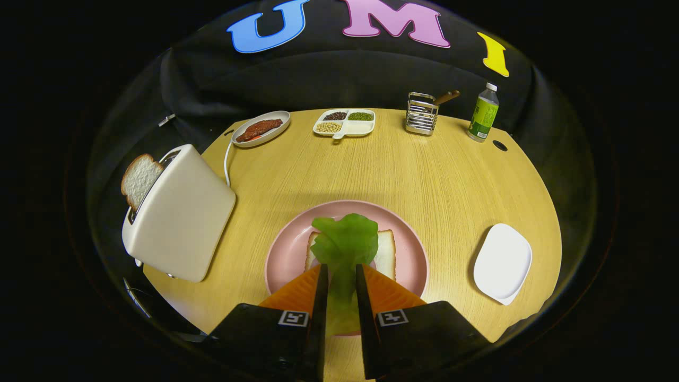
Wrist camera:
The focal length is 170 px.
Operator: Give the depth of the point at (x=276, y=176) relative to the camera.
A. 33.7 centimeters B. 18.4 centimeters C. 61.9 centimeters D. 10.0 centimeters
Robot: A
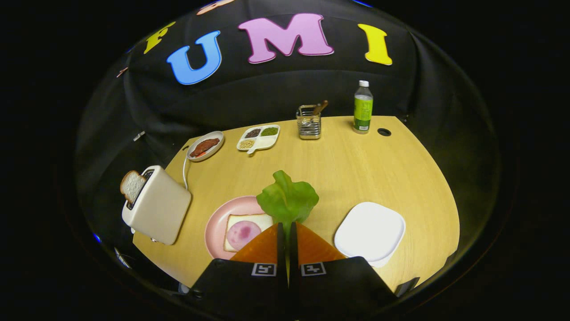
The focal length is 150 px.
Operator: Give the depth of the white square tray at (x=370, y=230) relative to the camera.
A. 60.9 centimeters B. 22.5 centimeters C. 13.7 centimeters D. 37.0 centimeters
Robot: B
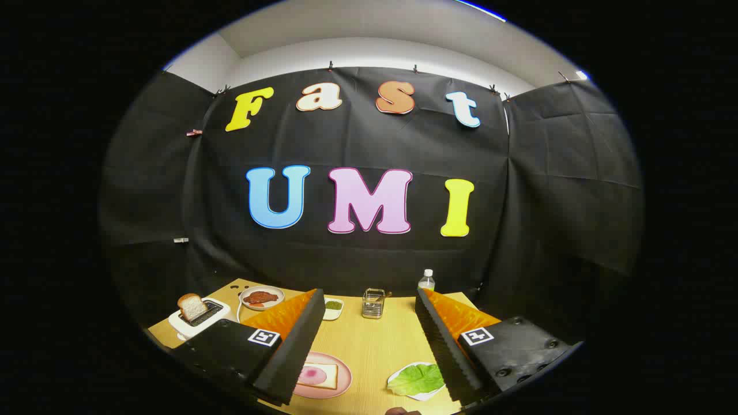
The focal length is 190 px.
Operator: Give the depth of the point at (x=394, y=349) relative to the camera.
A. 24.0 centimeters B. 42.6 centimeters C. 13.5 centimeters
Robot: B
